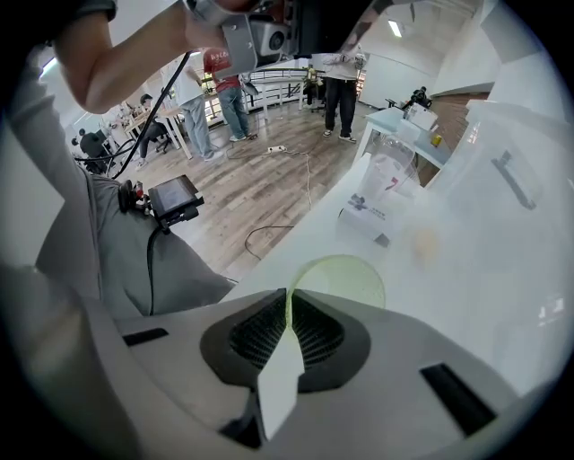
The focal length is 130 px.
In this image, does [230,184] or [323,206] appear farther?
[230,184]

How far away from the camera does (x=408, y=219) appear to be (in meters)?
0.266

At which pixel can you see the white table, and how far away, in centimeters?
[309,235], 24.9 centimeters

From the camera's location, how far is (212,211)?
1.224 meters

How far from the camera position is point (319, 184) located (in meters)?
1.384

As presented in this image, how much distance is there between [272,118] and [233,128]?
1152 millimetres

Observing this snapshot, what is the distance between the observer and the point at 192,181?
1.465 m

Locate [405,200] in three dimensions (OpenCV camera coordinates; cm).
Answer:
(31.1, -7.4, 29.4)

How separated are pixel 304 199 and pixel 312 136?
1424 millimetres

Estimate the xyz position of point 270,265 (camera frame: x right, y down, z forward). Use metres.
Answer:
(-0.032, 0.063, 0.223)

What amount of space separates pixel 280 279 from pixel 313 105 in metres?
4.215

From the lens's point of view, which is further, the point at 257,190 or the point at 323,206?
the point at 257,190

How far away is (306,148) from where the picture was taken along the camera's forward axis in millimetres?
1739

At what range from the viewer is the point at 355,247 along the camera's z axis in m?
0.236

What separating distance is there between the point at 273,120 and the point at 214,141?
1246 mm

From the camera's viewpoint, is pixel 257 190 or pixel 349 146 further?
pixel 349 146

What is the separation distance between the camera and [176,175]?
155.6 cm

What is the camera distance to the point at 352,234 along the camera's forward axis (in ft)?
0.817
